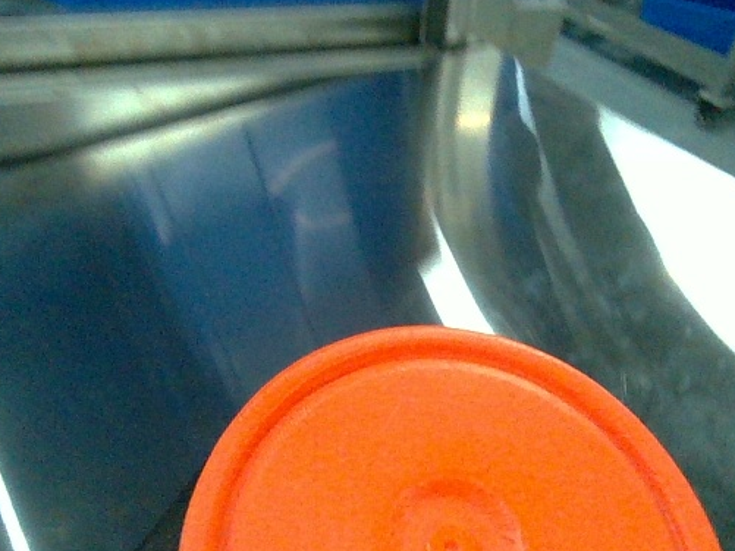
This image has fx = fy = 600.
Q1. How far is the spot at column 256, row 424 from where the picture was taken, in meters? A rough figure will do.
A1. 0.06 meters.

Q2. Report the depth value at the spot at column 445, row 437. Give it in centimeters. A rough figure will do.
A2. 6 centimeters.

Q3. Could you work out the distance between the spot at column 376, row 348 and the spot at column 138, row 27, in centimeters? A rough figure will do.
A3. 43 centimeters.

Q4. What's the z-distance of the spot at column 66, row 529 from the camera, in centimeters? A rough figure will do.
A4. 21 centimeters.

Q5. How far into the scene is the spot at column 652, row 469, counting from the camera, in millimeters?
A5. 64 millimeters.

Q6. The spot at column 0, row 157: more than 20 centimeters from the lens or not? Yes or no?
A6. Yes.

